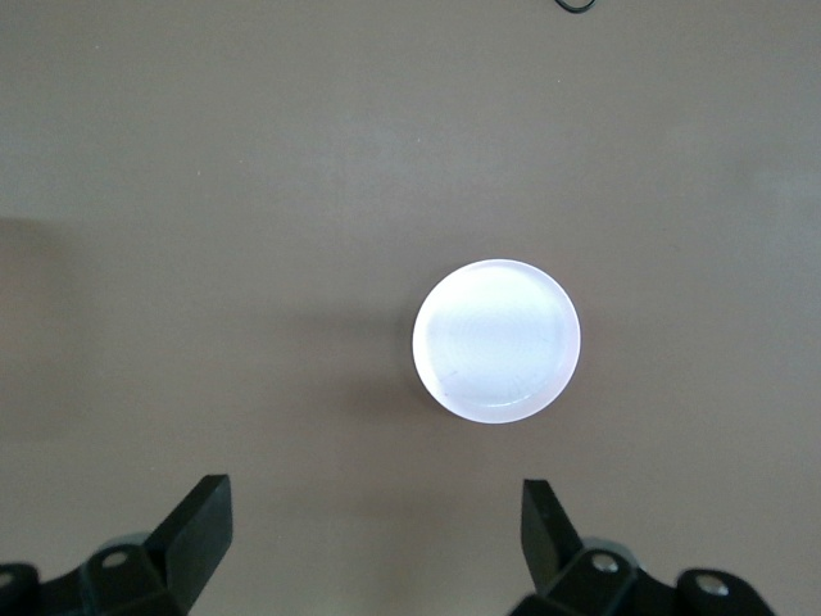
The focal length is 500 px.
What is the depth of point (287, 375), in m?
0.568
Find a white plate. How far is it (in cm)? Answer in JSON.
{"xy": [497, 334], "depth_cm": 56.1}
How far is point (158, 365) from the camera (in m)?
0.566
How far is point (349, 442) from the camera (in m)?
0.580
